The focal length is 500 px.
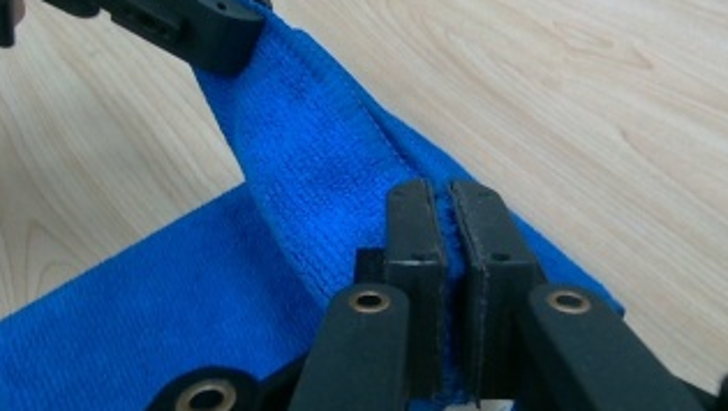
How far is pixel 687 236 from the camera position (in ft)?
0.62

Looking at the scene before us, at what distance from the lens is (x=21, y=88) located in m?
0.31

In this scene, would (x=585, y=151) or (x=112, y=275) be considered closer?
(x=112, y=275)

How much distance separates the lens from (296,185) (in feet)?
0.40

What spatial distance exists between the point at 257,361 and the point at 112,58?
238 millimetres

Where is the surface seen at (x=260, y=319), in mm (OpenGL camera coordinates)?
(-36, -40, -181)

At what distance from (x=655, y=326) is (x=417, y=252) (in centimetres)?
13.9

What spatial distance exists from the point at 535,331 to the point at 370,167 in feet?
0.20

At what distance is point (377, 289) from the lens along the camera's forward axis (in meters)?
0.07

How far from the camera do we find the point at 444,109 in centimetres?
25.1

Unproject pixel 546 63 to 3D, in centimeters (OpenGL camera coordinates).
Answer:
(9.8, 7.7, -26.2)

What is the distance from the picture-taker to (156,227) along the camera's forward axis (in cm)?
23.2

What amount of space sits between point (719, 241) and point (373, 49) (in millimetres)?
198

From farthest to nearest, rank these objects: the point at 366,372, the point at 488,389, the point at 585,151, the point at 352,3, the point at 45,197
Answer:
the point at 352,3, the point at 45,197, the point at 585,151, the point at 488,389, the point at 366,372

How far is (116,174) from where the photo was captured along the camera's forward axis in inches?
10.08

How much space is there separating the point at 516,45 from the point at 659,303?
16.1 cm

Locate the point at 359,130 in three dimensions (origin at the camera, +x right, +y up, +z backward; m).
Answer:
(-0.001, 0.018, -0.121)

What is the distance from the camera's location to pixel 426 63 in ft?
0.90

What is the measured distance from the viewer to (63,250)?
0.23 meters

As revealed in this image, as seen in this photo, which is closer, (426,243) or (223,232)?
(426,243)

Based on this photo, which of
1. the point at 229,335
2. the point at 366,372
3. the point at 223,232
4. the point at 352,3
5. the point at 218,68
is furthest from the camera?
the point at 352,3

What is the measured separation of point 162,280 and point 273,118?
0.284 feet

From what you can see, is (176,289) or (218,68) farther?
(176,289)
